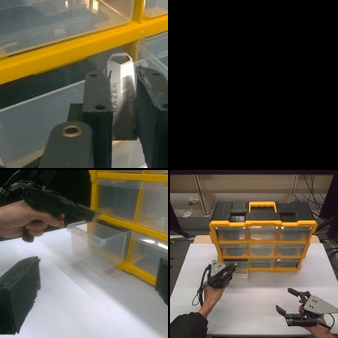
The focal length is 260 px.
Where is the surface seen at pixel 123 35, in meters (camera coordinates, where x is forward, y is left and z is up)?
(0.175, -0.027, 0.034)

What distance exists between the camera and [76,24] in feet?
0.53

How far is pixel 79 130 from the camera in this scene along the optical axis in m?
0.07

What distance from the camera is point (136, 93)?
0.09 m

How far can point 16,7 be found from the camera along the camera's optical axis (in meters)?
0.14

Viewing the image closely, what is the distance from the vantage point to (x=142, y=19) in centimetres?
17.9

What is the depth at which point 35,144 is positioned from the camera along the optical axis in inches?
7.30

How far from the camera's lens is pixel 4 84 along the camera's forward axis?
16.5 centimetres

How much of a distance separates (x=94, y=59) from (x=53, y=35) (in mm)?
37

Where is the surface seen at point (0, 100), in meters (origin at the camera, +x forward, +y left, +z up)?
(0.168, 0.052, -0.010)

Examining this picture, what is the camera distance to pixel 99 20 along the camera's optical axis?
16.7 cm

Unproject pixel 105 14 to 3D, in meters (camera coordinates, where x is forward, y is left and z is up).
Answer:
(0.167, -0.014, 0.045)

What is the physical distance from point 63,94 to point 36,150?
0.05 m

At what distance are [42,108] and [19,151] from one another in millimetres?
40

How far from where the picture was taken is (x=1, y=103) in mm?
170

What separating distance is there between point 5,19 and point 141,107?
0.302 feet
